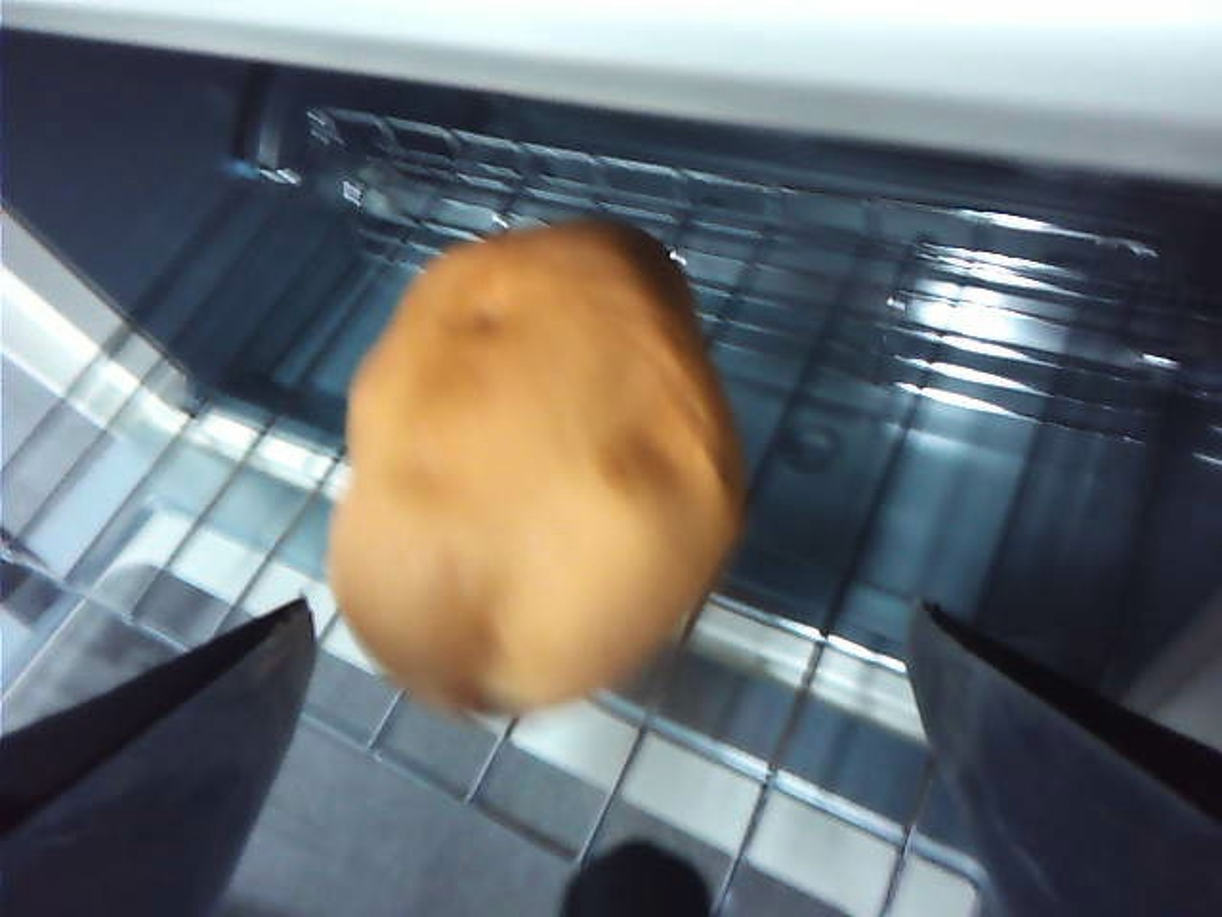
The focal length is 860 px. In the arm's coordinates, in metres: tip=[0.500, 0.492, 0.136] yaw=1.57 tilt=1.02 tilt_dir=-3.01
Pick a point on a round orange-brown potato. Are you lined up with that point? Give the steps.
Round orange-brown potato: pixel (537, 480)
Where the gripper would land if it went straight down: (625, 621)
Gap right in the picture ~ -0.009 m
Gap up in the picture ~ 0.012 m
Picture right, in the arm's axes = (cos(yaw), sin(yaw)) = (cos(1.57), sin(1.57)) = (0.001, 1.000)
Picture up, in the arm's axes = (-sin(yaw), cos(yaw)) = (-1.000, 0.001)
Move = gap right * picture right + gap up * picture up = -0.009 * (0.001, 1.000) + 0.012 * (-1.000, 0.001) = (-0.012, -0.009) m
Goal = tip + move = (0.500, 0.492) + (-0.012, -0.009) = (0.488, 0.483) m
Distance to move = sqrt((-0.012)**2 + (-0.009)**2) = 0.015 m
Lined up (within 0.02 m)? 0.015 < 0.02, so yes
